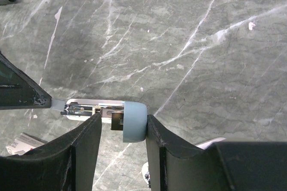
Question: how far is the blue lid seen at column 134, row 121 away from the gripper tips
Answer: About 0.4 inches

